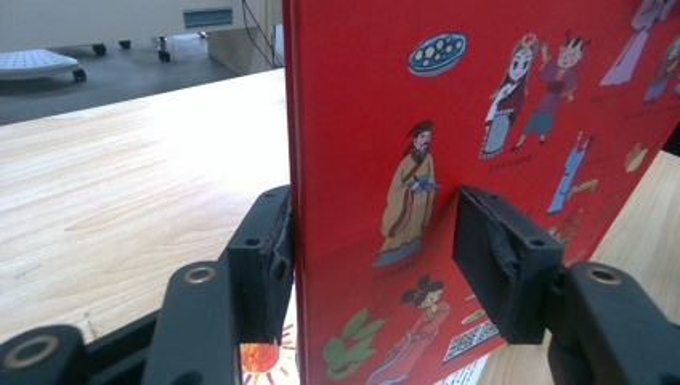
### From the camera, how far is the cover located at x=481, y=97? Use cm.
8.9 centimetres

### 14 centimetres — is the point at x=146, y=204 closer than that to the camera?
No

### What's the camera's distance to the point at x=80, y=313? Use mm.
208 millimetres

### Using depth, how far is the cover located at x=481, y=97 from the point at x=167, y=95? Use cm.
44.1 centimetres

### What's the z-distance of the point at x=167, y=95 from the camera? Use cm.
43.7 centimetres

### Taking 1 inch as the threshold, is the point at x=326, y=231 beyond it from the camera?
Yes

